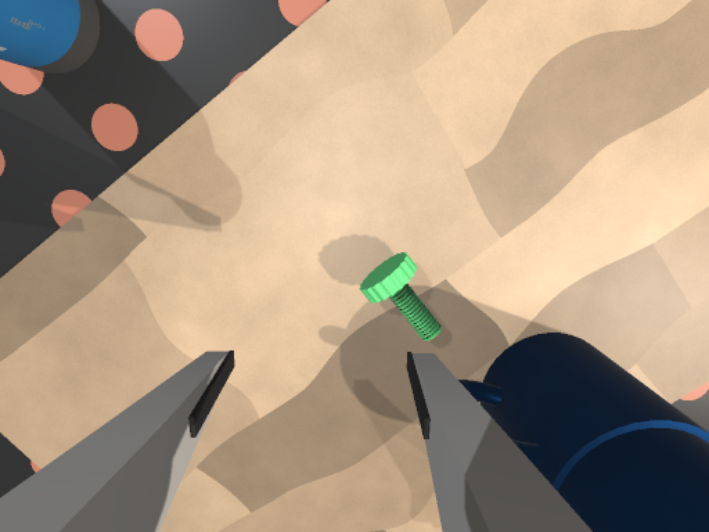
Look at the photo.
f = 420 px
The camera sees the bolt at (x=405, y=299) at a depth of 0.204 m.
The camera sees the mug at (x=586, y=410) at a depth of 0.166 m.
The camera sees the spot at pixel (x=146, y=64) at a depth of 0.196 m.
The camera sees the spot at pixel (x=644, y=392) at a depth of 0.173 m.
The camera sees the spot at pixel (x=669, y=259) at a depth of 0.222 m.
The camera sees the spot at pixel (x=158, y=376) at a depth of 0.232 m.
